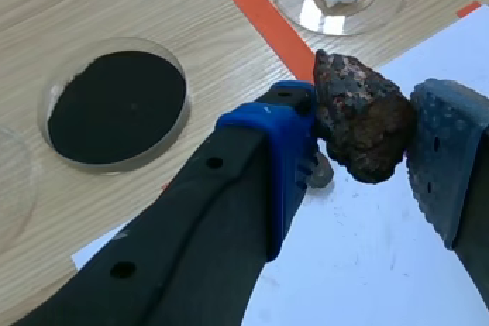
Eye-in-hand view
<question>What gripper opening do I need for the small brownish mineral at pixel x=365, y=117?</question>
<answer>2.5cm</answer>
